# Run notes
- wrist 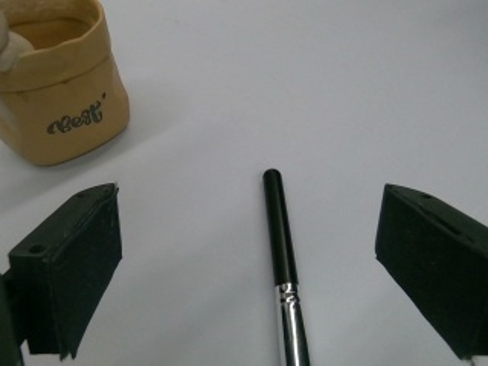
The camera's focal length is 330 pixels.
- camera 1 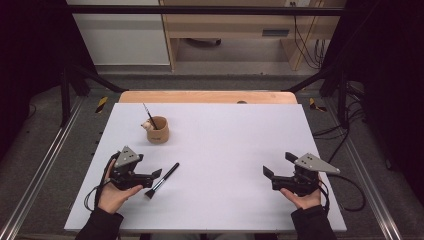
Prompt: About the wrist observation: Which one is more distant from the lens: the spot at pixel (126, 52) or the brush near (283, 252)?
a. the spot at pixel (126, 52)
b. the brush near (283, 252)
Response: a

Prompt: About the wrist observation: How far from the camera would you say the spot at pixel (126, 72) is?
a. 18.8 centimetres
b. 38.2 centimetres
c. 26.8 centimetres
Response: c

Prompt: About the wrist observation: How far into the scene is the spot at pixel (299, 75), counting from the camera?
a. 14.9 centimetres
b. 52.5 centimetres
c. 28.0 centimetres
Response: c

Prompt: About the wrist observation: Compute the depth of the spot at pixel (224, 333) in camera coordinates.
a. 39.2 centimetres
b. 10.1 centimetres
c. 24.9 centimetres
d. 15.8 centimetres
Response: d

